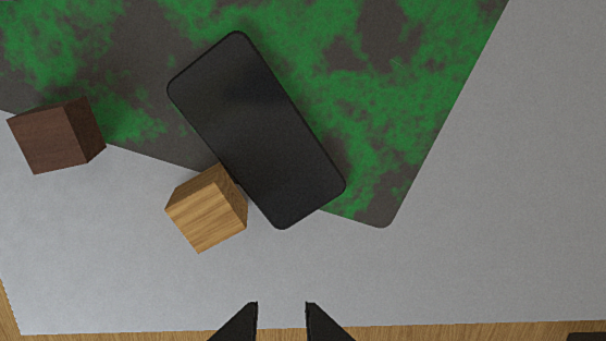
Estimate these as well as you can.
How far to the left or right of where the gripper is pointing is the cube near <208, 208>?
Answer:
0.054 metres left
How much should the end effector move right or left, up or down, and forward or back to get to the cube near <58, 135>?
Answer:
0.153 metres left, 0.019 metres up and 0.158 metres forward
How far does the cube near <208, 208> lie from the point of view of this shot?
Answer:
0.305 metres
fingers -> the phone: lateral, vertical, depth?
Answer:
0.020 metres left, 0.012 metres up and 0.196 metres forward
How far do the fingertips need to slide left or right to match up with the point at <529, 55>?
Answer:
0.185 metres right
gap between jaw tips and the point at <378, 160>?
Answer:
0.223 metres
